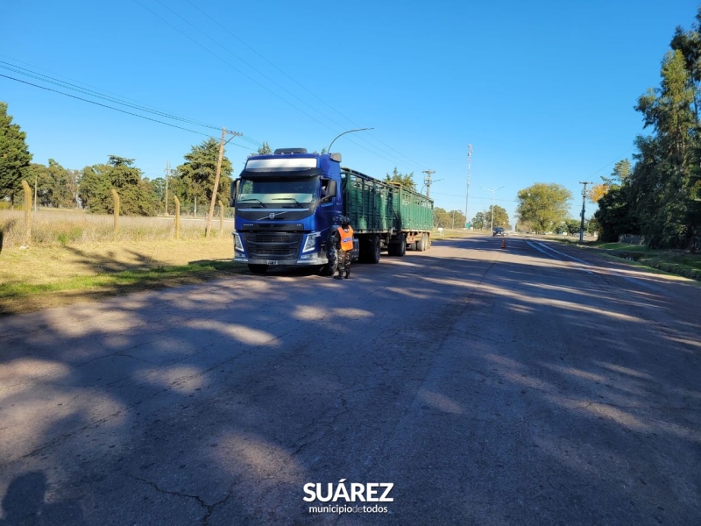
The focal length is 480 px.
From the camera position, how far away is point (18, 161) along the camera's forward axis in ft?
148

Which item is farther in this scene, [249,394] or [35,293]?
[35,293]

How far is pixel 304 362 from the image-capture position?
216 inches

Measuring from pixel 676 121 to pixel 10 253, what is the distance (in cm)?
4765

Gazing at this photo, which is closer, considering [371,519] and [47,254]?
[371,519]

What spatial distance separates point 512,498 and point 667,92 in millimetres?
49438

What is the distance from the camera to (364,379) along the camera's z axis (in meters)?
4.93

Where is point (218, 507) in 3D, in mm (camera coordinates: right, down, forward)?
(-754, 1395, 2723)

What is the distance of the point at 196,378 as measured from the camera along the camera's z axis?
486 centimetres

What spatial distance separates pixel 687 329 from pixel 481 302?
11.9 ft

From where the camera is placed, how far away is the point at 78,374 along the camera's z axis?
4902mm

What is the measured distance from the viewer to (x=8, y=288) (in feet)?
32.3

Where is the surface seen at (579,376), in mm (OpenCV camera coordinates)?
(2556, 1266, 5312)

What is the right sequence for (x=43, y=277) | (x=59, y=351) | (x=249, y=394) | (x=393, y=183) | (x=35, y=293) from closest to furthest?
(x=249, y=394), (x=59, y=351), (x=35, y=293), (x=43, y=277), (x=393, y=183)

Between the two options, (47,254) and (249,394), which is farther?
(47,254)

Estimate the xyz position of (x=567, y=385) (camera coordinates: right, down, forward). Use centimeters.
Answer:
(227, 128, 500)

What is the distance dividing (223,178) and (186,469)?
50269 mm

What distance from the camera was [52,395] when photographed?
4344 mm

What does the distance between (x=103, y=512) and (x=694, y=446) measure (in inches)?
164

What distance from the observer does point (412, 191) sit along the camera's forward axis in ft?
86.6

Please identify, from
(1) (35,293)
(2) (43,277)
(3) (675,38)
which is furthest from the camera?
(3) (675,38)

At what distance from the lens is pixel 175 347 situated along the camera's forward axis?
5969 mm

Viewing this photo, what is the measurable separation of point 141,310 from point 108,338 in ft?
6.47
